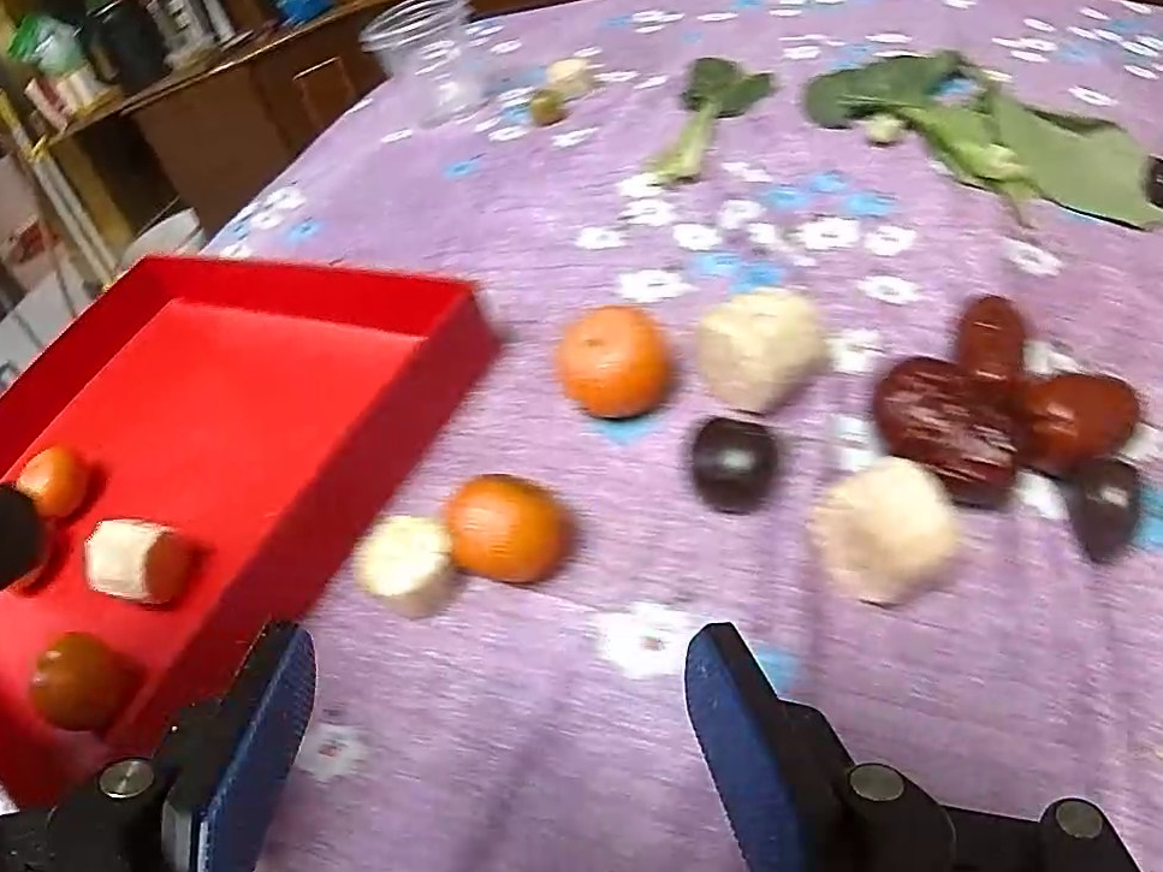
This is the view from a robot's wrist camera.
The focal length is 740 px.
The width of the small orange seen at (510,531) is 3.5 cm.
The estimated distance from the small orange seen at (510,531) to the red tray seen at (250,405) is 16.4 cm.
